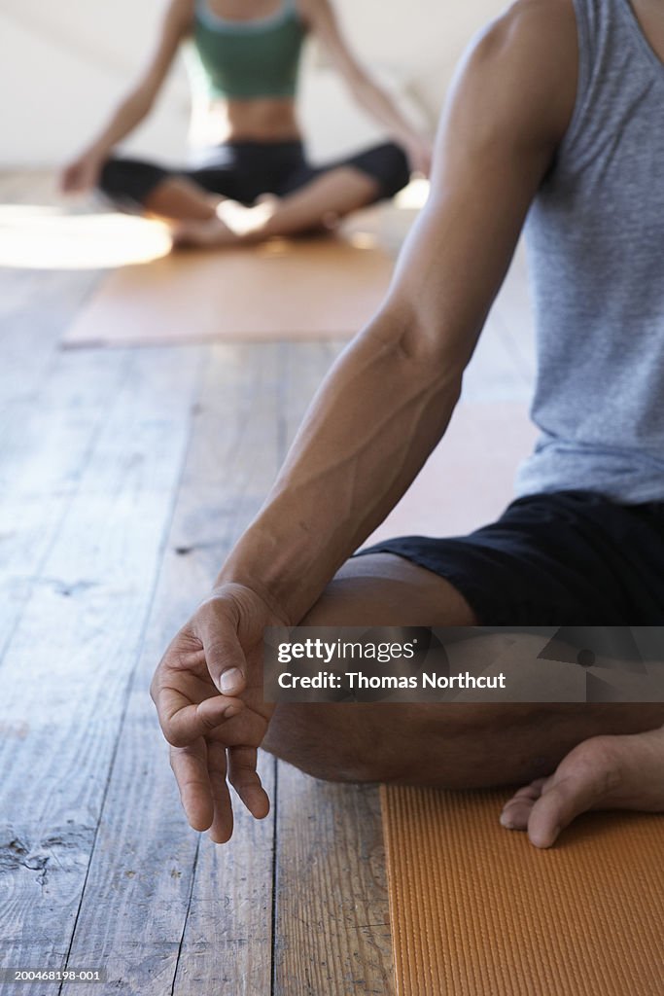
point (596, 167) to the tan yoga mat seen at (239, 295) straight line (feet):
6.1
point (73, 379) to point (30, 691) straight line (feet):
3.6
measured depth of the tan yoga mat seen at (239, 295) (feet):
12.2
closest between point (46, 563) and point (73, 379):
point (46, 563)
range to point (30, 691) (feet):
6.9
